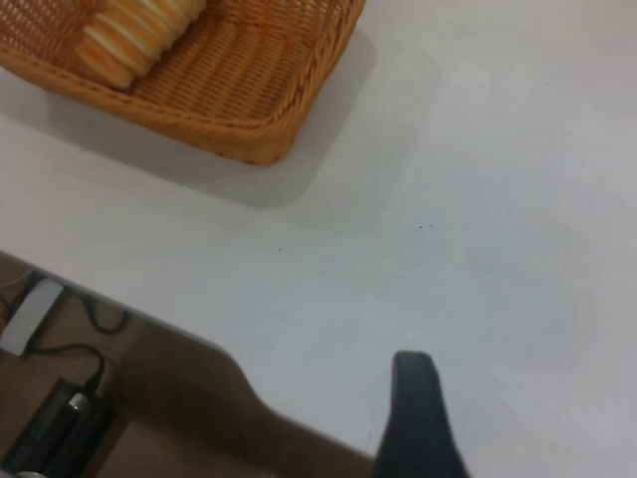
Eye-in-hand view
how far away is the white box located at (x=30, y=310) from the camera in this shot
127.9 centimeters.
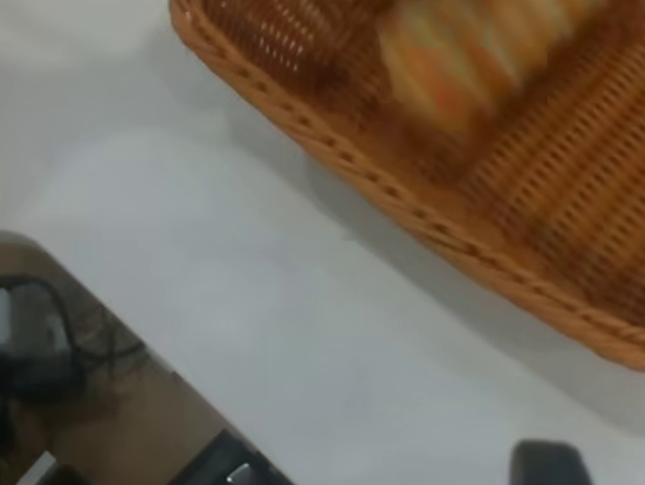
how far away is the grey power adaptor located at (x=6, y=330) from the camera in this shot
134.5 centimeters.
